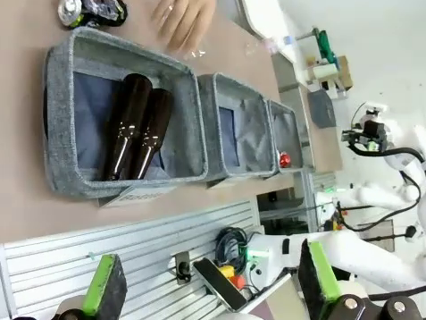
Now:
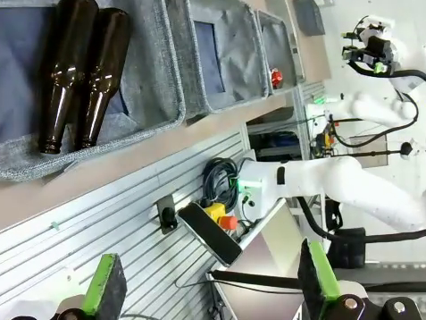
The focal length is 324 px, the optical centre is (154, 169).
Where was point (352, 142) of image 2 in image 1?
[359, 227]
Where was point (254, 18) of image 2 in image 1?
[266, 106]
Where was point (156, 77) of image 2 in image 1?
[188, 143]
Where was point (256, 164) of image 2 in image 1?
[264, 237]
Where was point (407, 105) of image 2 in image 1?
[410, 189]
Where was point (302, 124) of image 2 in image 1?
[311, 211]
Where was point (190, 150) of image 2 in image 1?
[207, 217]
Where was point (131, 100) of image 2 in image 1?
[167, 159]
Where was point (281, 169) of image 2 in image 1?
[286, 240]
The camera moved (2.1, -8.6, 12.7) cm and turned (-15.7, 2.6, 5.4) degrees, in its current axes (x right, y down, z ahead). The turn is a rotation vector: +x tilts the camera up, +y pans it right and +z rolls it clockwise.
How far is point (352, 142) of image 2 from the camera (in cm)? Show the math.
Same point in image 1: (359, 227)
Lens distortion: too large to triangulate
Depth: about 233.7 cm
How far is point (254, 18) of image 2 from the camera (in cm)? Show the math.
Same point in image 1: (266, 106)
Lens distortion: too large to triangulate
Depth: about 64.7 cm
